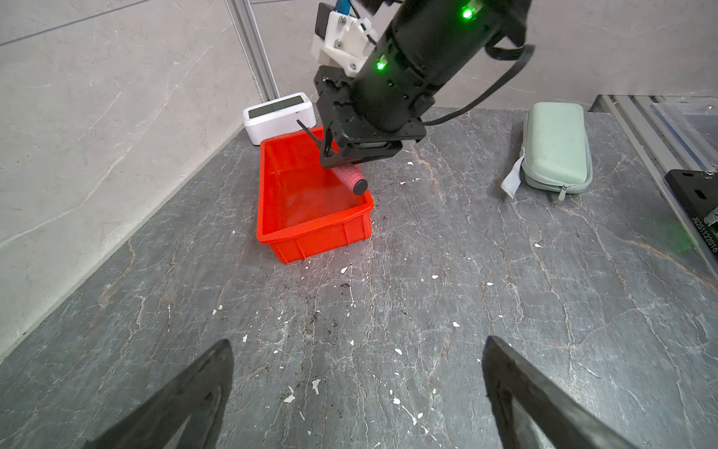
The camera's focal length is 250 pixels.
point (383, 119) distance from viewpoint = 0.21 metres
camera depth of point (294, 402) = 0.22 metres
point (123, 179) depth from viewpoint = 0.41 metres
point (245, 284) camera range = 0.31 metres
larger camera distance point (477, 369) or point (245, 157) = point (245, 157)
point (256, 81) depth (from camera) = 0.64 metres
